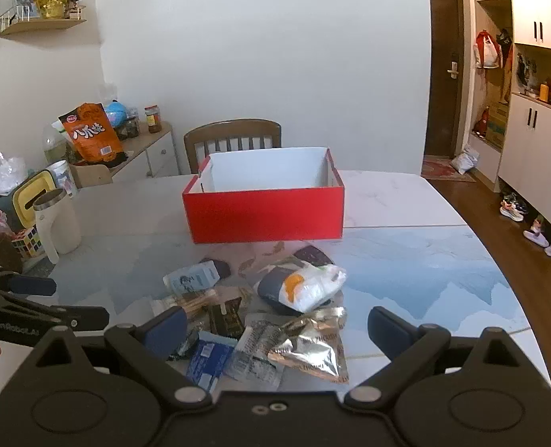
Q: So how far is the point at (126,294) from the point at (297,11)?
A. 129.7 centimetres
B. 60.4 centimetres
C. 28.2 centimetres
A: A. 129.7 centimetres
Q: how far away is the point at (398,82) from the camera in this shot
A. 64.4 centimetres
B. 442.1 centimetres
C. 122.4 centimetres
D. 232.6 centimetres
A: C. 122.4 centimetres
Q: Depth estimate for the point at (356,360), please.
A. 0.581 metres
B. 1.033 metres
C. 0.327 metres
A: C. 0.327 metres
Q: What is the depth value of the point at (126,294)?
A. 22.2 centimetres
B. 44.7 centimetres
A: B. 44.7 centimetres
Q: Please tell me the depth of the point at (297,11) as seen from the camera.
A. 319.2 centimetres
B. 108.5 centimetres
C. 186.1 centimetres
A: B. 108.5 centimetres
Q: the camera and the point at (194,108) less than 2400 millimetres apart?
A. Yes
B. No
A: A. Yes
